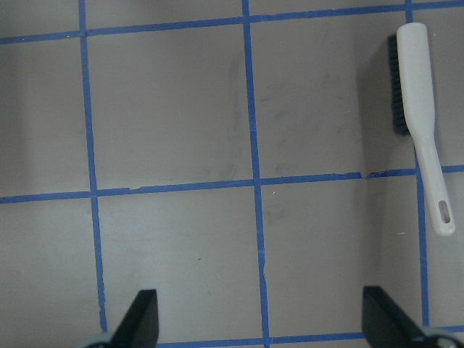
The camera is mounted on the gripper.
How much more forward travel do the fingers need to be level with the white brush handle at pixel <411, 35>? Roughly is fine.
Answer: About 0.30 m.
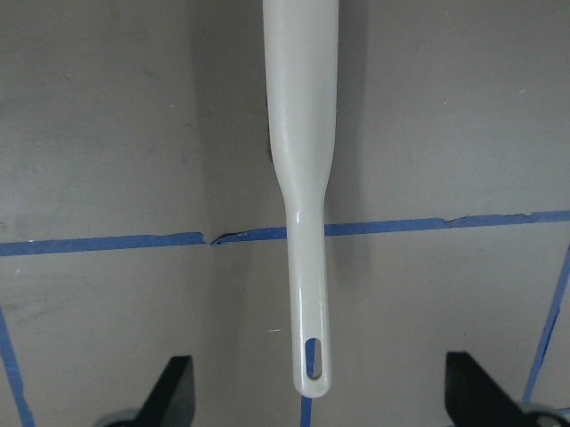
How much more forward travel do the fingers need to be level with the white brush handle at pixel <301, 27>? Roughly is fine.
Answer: About 0.07 m.
